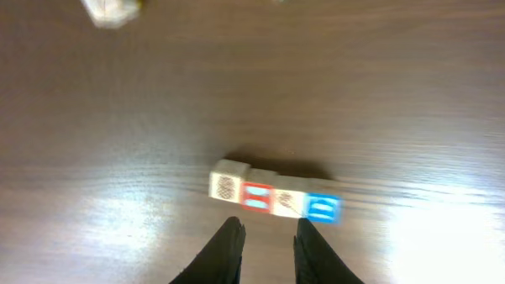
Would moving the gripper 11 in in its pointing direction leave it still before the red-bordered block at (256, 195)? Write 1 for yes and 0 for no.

0

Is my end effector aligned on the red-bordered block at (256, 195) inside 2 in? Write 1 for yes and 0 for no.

0

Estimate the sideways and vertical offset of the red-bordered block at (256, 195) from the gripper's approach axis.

left 0.4 in and down 3.3 in

